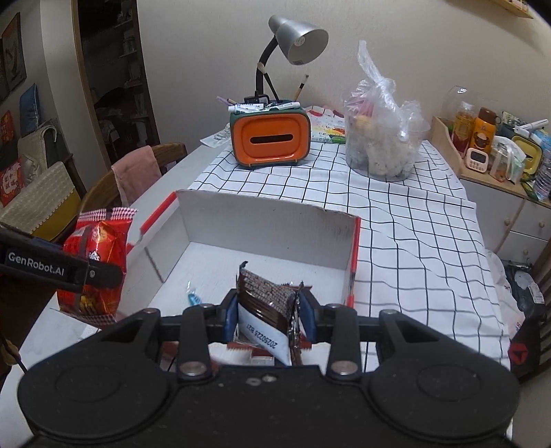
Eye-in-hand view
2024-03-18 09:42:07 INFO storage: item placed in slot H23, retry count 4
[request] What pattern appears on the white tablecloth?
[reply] A grid of dark lines
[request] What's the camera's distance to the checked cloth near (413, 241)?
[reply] About 40.8 centimetres.
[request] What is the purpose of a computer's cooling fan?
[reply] It moves air through the computer to carry heat away from its components.
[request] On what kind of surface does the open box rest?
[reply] A table covered with a cloth
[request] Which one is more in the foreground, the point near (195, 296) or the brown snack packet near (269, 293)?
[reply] It looks like the brown snack packet is nearer.
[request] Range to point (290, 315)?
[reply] I'd estimate 12.3 centimetres.
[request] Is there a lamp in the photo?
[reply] Yes, there is a lamp at the back of the table.
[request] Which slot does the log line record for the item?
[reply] Slot H23
